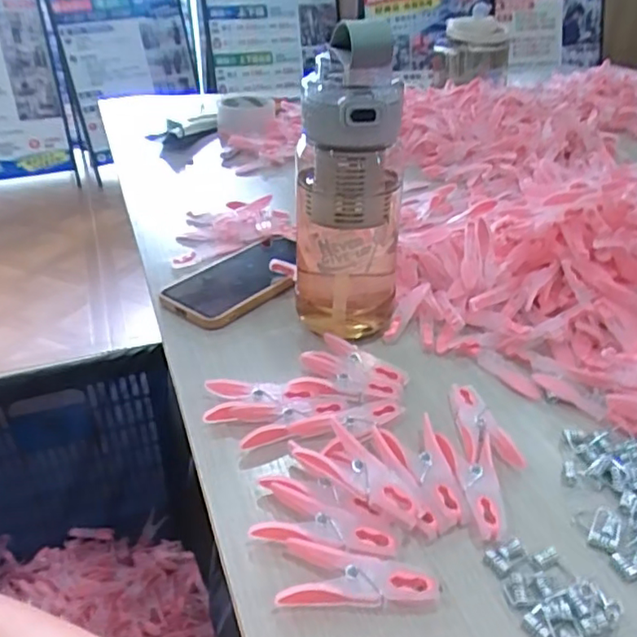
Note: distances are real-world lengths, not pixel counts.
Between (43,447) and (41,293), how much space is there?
3.196 feet

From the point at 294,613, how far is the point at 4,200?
8.674ft

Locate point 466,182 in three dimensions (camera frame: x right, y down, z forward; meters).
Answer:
(0.179, -0.164, 0.740)

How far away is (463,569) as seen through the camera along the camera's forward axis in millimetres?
322

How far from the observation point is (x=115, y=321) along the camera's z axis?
1786 millimetres

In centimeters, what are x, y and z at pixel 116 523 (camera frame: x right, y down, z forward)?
(-38.1, 38.5, 114.9)

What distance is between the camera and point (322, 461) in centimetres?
35.4

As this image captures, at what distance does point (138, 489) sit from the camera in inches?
45.72

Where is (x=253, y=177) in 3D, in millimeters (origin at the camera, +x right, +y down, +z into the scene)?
(-87, -191, 824)

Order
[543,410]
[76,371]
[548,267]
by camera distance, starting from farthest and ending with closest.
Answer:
[76,371] → [548,267] → [543,410]

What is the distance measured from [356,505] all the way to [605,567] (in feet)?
0.44

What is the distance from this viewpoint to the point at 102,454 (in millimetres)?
1120

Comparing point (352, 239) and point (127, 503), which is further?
point (127, 503)

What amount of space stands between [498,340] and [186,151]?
0.57m

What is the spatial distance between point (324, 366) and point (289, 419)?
0.06 meters

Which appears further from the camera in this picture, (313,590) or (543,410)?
(543,410)

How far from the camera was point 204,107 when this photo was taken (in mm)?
1038

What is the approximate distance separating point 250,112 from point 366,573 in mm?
750

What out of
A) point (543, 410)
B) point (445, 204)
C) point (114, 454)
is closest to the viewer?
point (543, 410)

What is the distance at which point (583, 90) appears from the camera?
1.01m

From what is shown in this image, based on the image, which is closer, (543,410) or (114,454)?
(543,410)

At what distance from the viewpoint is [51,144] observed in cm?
252.8

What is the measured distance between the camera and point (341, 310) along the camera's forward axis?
1.672 ft
